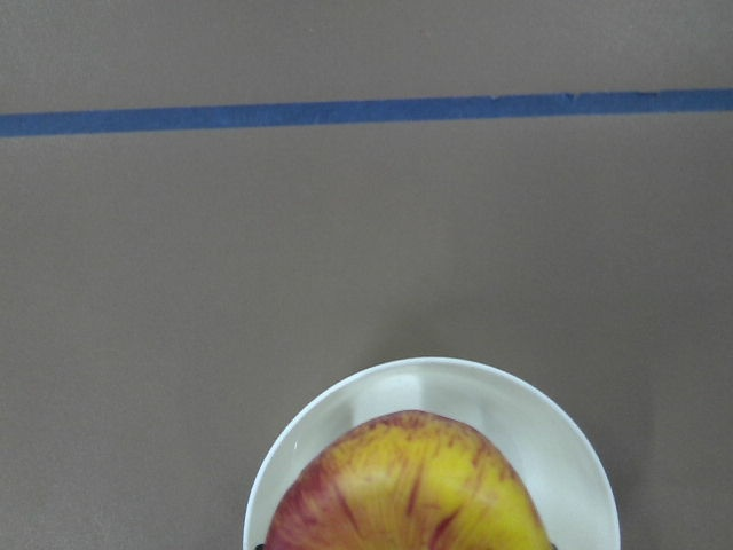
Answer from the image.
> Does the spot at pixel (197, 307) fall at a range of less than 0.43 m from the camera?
Yes
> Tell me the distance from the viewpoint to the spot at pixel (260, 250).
Approximately 0.225 m
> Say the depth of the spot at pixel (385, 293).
Approximately 0.223 m
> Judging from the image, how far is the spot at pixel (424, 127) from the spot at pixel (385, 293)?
Approximately 0.072 m
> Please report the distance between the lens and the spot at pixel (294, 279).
Approximately 0.224 m
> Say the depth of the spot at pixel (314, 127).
Approximately 0.226 m
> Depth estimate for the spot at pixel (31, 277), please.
Approximately 0.226 m
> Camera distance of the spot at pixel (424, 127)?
Approximately 0.225 m
